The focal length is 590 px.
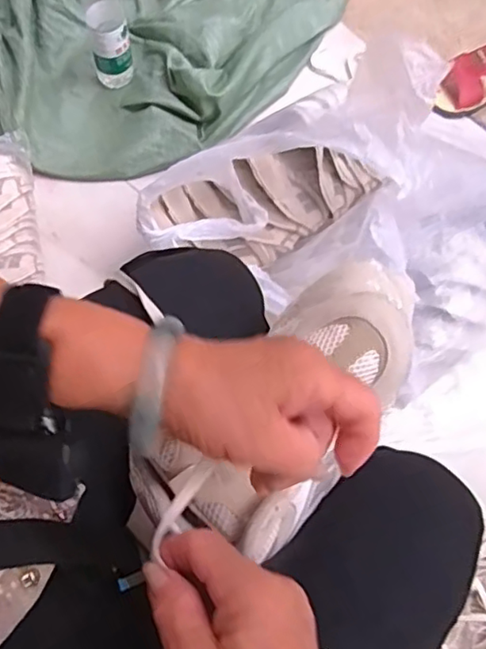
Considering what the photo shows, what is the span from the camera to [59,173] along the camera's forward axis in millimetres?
928

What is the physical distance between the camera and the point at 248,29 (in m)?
1.012

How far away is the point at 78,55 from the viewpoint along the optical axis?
1.001m

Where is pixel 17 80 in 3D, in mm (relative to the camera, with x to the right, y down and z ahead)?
(-377, -403, 940)

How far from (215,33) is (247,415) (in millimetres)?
884

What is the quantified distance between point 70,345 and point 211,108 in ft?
2.543

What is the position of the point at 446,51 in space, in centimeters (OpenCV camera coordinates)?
(34.5, -48.1, 112.7)

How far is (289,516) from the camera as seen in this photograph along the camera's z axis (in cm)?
38.6

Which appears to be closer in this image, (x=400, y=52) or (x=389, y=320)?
(x=389, y=320)

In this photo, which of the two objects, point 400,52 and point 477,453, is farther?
point 477,453

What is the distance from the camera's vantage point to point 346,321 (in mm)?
410

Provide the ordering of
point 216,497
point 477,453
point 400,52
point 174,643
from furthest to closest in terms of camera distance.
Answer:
point 477,453 → point 400,52 → point 216,497 → point 174,643

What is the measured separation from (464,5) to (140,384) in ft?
3.847

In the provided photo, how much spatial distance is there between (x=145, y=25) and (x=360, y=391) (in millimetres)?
916

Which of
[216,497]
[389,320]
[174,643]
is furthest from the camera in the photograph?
[389,320]

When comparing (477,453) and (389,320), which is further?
(477,453)

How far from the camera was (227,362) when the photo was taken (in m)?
0.264

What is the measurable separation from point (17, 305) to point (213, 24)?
872mm

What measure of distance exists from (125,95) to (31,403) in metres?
0.845

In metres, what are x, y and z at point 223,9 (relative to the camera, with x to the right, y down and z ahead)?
(-0.043, -0.537, 1.028)

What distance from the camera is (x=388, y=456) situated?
46.3cm

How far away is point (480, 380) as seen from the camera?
2.892 feet

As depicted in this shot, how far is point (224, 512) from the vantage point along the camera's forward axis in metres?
0.366
